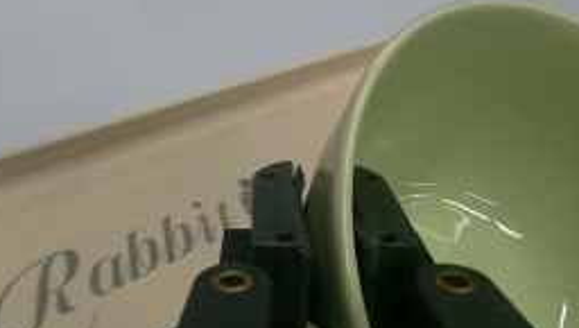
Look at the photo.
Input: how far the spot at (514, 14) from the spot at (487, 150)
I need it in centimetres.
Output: roughly 4.4 centimetres
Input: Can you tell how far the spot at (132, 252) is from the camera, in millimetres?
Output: roughly 158 millimetres
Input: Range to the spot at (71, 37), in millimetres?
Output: roughly 215 millimetres
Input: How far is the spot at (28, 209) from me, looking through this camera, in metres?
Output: roughly 0.156 metres
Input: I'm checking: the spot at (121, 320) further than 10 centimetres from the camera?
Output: yes
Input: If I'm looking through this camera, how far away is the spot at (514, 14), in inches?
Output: roughly 3.8 inches
